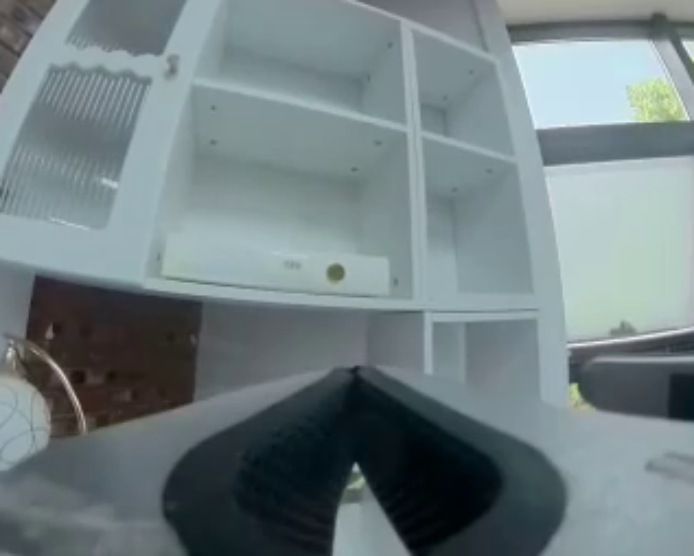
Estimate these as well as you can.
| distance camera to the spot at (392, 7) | 108.5 centimeters |
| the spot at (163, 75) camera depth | 38.5 centimeters |
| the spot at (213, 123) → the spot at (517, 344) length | 73.7 centimeters |
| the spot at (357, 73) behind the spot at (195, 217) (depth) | 12.9 centimeters |
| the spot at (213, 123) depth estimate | 52.4 centimeters |
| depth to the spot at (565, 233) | 111.6 centimeters |
